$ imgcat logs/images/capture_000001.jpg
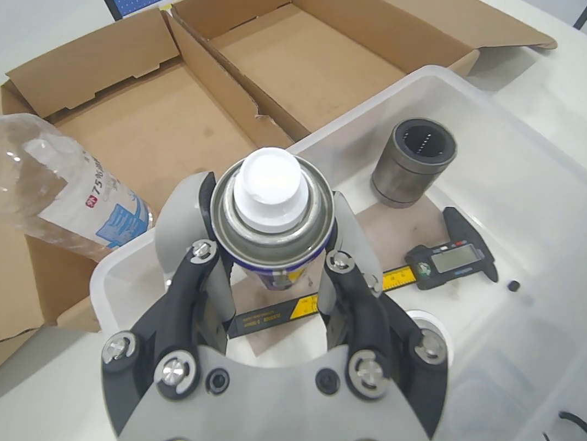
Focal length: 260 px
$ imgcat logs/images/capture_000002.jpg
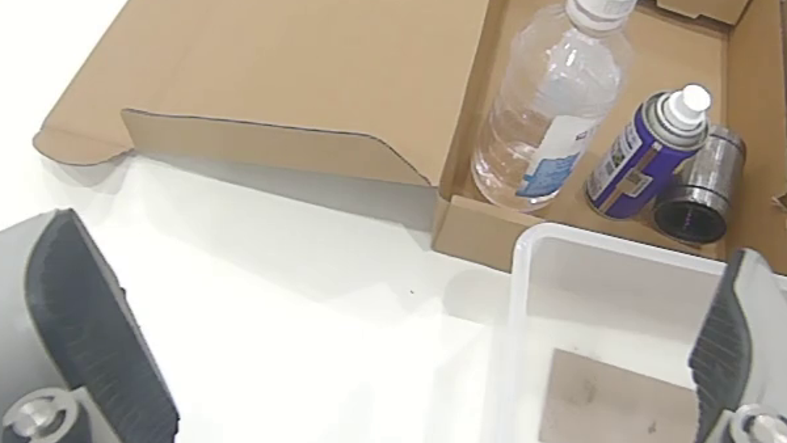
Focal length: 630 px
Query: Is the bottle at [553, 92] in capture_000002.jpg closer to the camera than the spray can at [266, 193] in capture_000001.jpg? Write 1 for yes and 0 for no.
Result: 0
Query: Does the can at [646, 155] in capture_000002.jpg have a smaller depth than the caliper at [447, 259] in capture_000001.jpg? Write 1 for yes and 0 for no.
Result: 0
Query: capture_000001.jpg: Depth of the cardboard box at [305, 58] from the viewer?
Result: 37.1 centimeters
